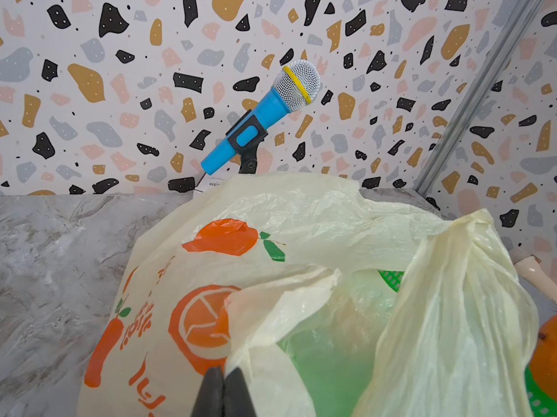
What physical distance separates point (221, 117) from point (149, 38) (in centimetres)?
17.7

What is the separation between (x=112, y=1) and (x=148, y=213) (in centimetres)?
30.6

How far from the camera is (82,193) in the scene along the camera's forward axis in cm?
52.9

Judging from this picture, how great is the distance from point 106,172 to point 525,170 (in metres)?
0.87

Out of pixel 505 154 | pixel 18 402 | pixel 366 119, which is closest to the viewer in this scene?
pixel 18 402

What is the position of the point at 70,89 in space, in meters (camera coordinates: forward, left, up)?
(0.433, 0.324, 0.174)

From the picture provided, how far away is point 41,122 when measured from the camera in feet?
1.43

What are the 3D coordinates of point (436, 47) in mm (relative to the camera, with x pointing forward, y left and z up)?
(705, -315, 309)

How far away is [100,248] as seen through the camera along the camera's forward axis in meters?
0.43

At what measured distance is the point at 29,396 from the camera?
0.26 meters

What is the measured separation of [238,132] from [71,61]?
0.921ft

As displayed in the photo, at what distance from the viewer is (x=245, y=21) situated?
505mm

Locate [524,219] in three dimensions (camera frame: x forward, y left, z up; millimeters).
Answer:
(763, -518, -23)

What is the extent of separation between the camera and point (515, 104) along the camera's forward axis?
76.6cm

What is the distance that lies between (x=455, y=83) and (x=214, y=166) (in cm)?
64.9

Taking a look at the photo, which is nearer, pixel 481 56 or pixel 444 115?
pixel 481 56

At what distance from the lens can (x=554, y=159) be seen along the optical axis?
71.9 cm

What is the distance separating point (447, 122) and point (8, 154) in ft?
3.13

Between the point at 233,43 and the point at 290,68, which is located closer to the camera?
the point at 290,68

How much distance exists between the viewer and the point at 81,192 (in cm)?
52.6

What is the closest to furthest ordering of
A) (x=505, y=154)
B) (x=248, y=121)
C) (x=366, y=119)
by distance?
(x=248, y=121), (x=366, y=119), (x=505, y=154)

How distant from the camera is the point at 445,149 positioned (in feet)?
2.88
